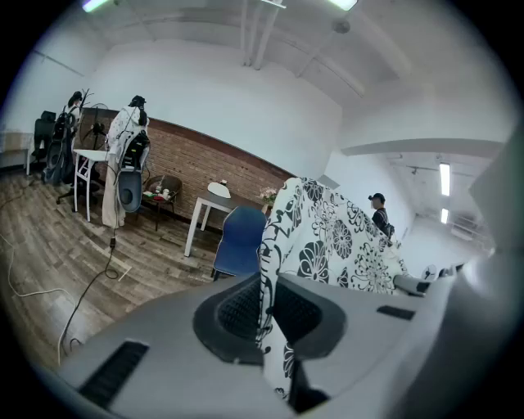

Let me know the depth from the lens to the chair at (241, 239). 1.22 m
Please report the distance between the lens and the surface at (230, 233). 1.18 m
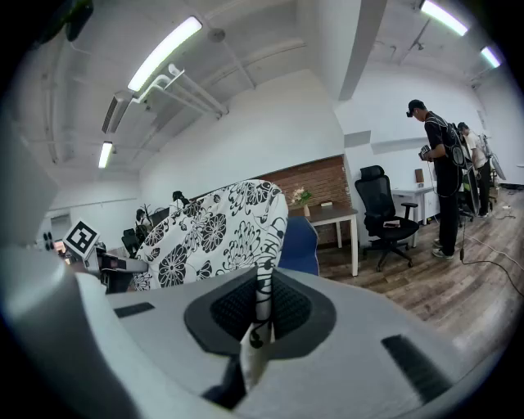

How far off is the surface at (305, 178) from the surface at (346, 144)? 0.78 m
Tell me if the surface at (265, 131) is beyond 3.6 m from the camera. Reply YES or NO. NO
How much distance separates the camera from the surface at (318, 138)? 1.61 m
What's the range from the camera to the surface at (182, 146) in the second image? 2.40 m
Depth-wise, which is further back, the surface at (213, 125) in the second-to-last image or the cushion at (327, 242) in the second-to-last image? the surface at (213, 125) in the second-to-last image
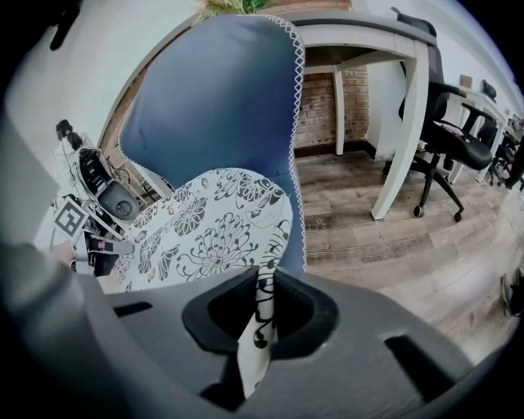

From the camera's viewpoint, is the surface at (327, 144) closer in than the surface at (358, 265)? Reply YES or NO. NO
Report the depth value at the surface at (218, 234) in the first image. 2.08 m
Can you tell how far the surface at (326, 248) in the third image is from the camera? 0.53 m
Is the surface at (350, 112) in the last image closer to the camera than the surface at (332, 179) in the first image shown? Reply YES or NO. YES
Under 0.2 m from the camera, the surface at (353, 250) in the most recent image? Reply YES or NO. NO
